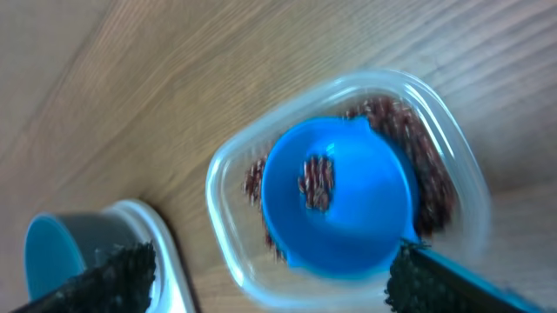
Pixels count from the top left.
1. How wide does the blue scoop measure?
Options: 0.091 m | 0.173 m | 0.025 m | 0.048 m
0.091 m
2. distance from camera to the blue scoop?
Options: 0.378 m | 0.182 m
0.182 m
